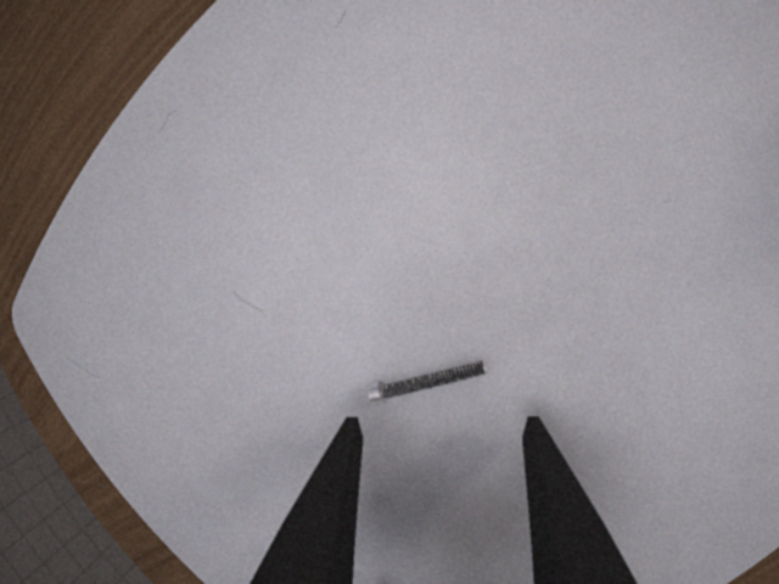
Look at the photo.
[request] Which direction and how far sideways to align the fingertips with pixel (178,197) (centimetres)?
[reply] left by 9
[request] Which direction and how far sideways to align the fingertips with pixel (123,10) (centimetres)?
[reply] left by 13
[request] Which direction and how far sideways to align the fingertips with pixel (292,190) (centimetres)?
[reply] left by 5
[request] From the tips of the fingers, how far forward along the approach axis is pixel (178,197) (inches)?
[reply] 2
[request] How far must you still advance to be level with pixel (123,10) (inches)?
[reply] 4
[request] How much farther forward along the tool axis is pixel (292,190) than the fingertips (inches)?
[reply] 2
